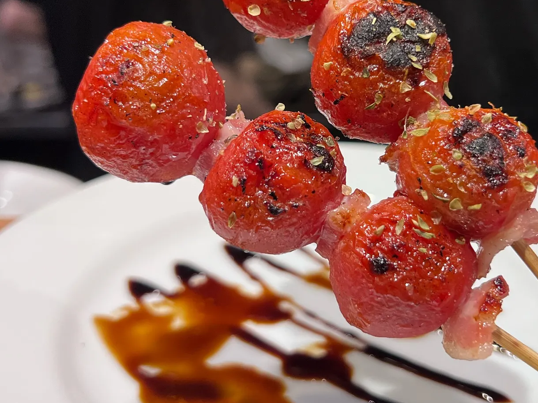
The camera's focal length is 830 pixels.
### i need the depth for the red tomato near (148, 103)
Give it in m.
0.163m

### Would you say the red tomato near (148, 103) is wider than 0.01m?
yes

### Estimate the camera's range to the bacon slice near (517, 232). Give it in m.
0.160m

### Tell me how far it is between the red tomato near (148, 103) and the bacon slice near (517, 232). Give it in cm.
7.6cm

